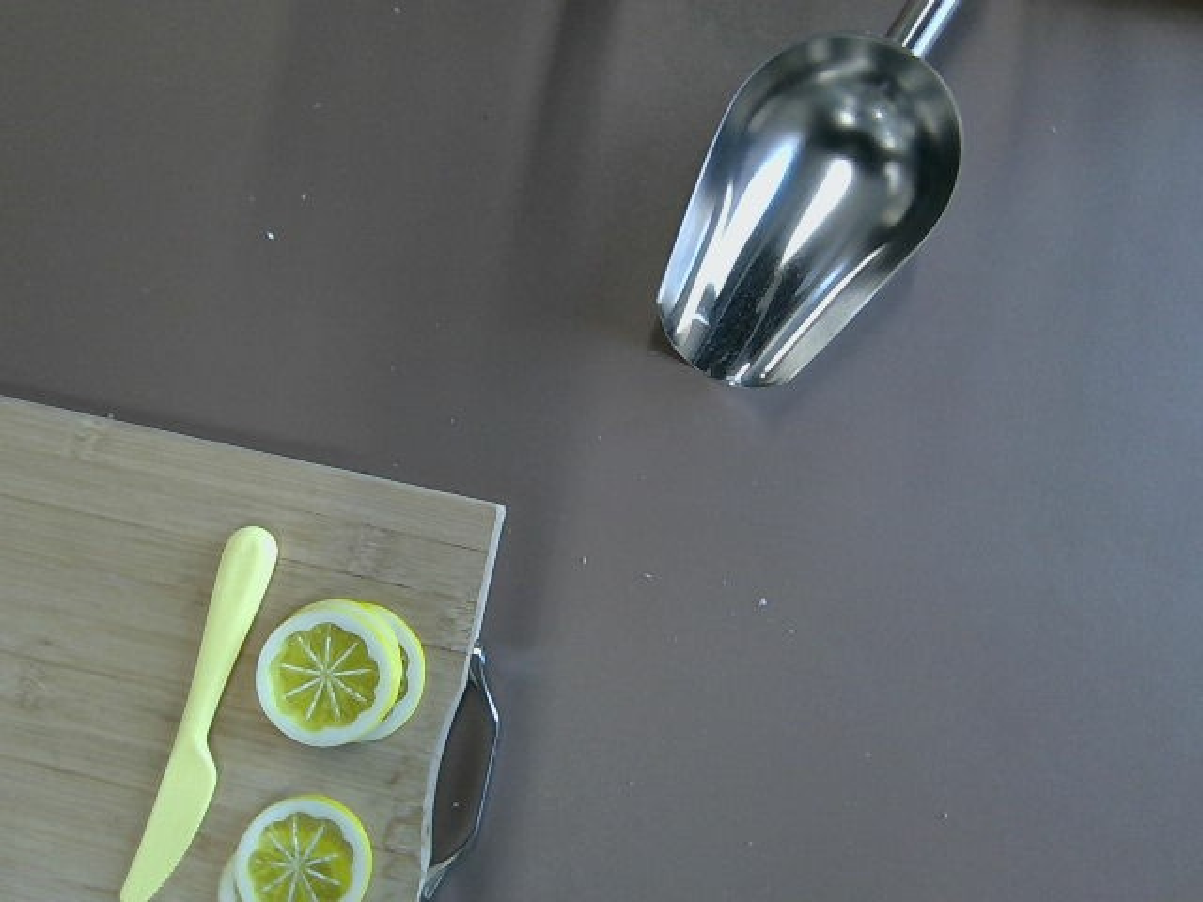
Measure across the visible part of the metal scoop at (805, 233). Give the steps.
Actual size ~ 14.7 cm
Edge pixels: (747, 386), (882, 37)
Size in pixels = sqrt((882 - 747)**2 + (386 - 37)**2) = 374 px
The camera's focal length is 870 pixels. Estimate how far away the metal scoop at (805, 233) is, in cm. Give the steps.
Depth = focal length * actual size / size in pixels = 870 * 14.7 / 374 = 34.2 cm
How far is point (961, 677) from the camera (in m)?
0.382
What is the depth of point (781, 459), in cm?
38.8
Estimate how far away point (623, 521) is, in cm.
38.9
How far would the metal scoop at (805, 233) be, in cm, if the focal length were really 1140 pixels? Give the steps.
Depth = focal length * actual size / size in pixels = 1140 * 14.7 / 374 = 44.8 cm
